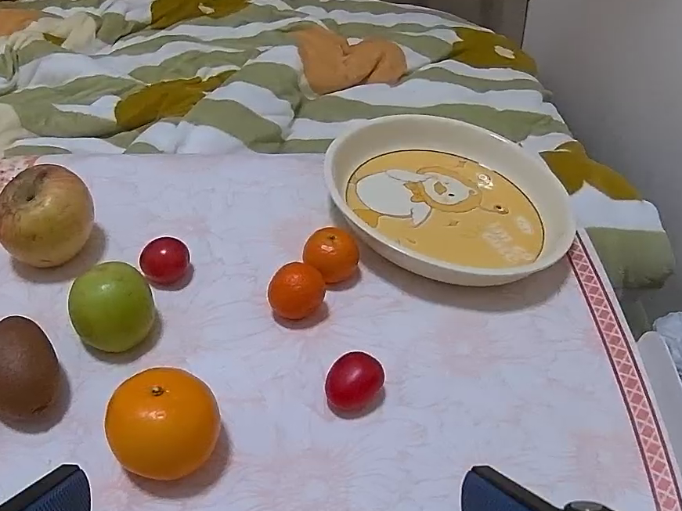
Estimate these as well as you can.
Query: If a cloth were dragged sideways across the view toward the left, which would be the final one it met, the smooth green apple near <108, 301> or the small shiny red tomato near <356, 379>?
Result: The smooth green apple.
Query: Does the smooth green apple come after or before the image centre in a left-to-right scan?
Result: Before.
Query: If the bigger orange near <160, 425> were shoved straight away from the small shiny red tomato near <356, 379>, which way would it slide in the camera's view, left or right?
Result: Left.
